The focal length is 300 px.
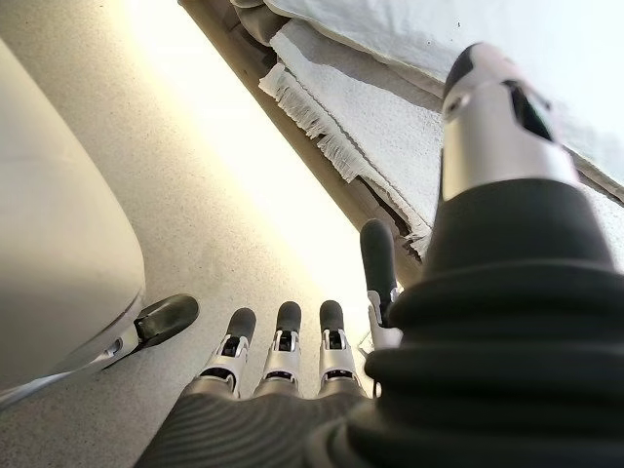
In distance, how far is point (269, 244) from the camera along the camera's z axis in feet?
2.142

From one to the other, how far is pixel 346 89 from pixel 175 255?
43.2cm

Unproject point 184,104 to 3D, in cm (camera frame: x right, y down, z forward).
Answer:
(-26.7, -28.9, 66.4)

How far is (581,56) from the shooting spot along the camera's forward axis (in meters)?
0.415

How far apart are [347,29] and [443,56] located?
137mm

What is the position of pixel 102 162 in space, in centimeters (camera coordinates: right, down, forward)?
(-39.8, -14.6, 59.3)

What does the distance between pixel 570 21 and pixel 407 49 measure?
8.75 inches

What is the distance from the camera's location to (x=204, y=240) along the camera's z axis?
61.4 centimetres

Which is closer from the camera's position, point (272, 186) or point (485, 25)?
point (485, 25)

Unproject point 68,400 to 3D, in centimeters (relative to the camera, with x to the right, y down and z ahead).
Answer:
(-38.2, 26.2, 48.6)

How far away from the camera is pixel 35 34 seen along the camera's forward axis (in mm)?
599

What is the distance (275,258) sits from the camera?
0.649 meters

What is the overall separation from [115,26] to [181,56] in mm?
143

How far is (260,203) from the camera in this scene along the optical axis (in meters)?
0.667

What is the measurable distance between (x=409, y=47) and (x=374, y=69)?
0.051 meters

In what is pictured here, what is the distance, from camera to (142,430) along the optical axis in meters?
0.510

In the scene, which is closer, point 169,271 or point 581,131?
point 581,131

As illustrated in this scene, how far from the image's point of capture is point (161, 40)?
675mm

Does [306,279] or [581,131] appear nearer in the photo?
[581,131]

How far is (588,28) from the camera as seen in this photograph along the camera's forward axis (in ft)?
1.364

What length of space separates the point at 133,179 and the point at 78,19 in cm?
36.5
